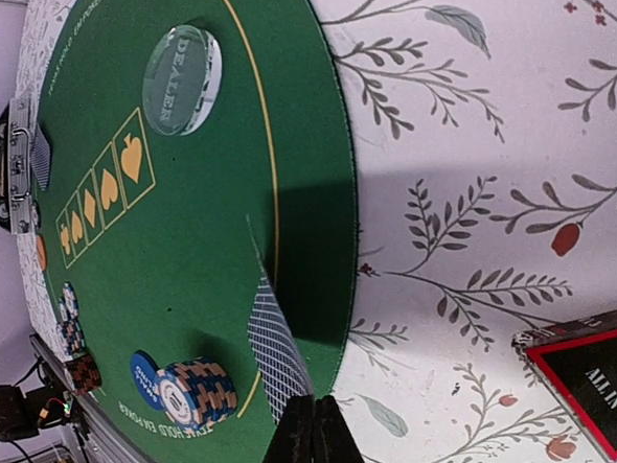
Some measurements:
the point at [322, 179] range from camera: 13.4cm
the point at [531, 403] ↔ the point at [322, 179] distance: 11.5cm
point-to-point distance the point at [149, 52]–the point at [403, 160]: 17.8cm
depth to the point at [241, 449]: 18.9cm
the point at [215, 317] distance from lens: 18.0cm
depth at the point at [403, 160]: 11.7cm
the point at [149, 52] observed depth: 19.2cm
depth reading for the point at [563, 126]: 8.6cm
